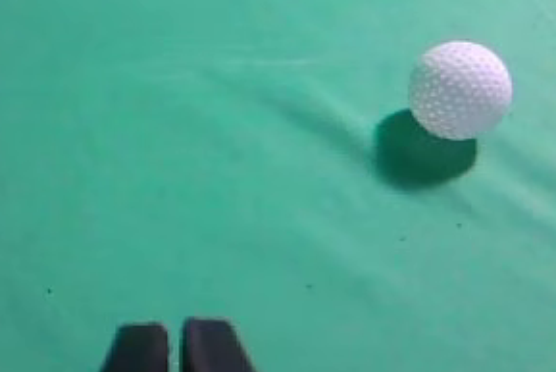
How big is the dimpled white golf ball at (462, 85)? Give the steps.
Physical span ~ 3.8 cm
Edges: (423, 125), (494, 54)
Span in pixels = sqrt((494 - 423)**2 + (125 - 54)**2) = 100 px
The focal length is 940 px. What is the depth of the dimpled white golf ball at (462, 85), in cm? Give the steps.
Distance = focal length * physical span / span in pixels = 940 * 3.8 / 100 = 35.7 cm
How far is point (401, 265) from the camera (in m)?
0.34
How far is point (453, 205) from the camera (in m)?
0.36
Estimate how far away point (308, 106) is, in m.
0.40
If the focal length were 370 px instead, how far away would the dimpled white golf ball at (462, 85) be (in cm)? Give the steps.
Distance = focal length * physical span / span in pixels = 370 * 3.8 / 100 = 14.1 cm
